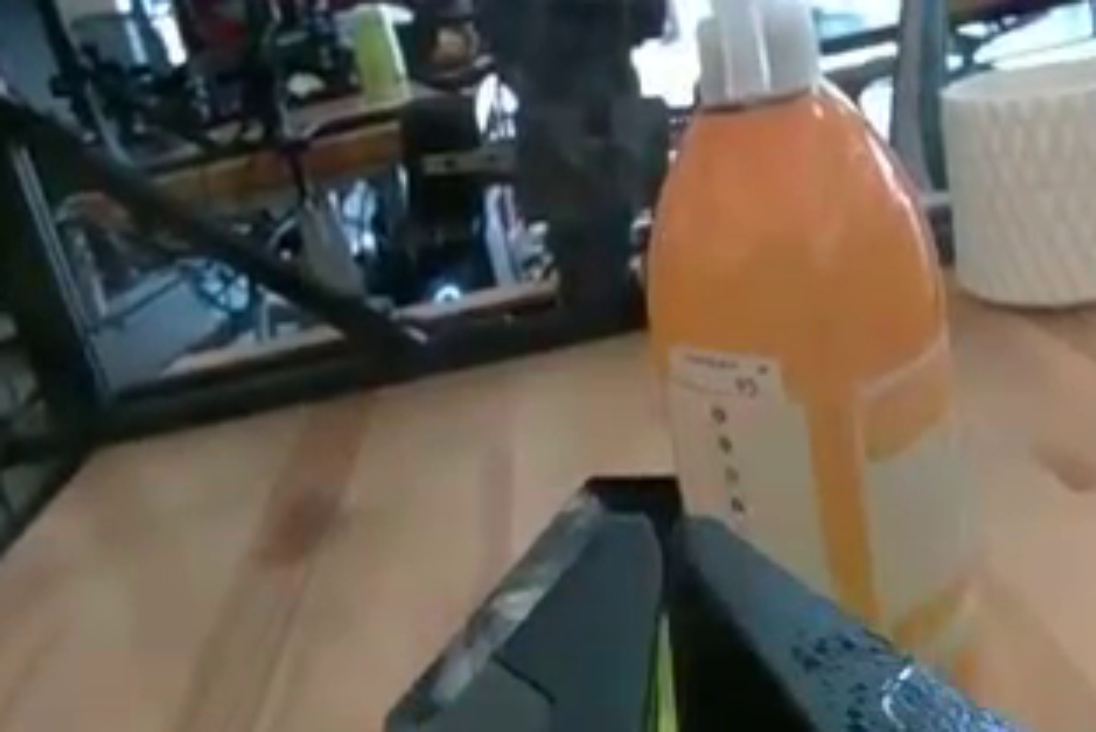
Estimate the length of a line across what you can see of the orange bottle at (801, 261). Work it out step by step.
True size ~ 7.8 cm
Endpoints: (651, 280), (932, 245)
Size in the image = sqrt((932 - 651)**2 + (280 - 245)**2) = 283 px
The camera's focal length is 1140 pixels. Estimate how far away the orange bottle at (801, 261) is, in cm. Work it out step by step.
Depth = focal length * true size / size in the image = 1140 * 7.8 / 283 = 31.4 cm
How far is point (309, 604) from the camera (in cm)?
51.1
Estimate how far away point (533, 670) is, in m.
0.073
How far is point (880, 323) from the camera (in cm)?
30.5
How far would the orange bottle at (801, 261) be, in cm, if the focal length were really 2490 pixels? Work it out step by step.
Depth = focal length * true size / size in the image = 2490 * 7.8 / 283 = 68.6 cm
